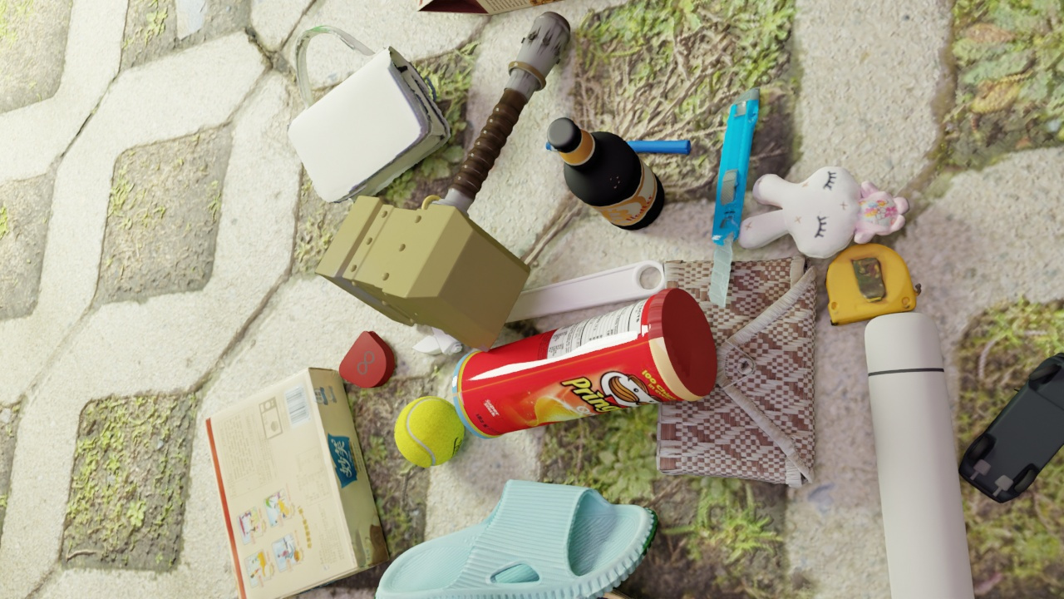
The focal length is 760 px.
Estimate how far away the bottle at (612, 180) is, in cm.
62.3
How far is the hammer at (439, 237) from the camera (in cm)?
71.4
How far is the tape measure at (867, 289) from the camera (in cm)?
59.7
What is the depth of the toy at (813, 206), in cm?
60.5
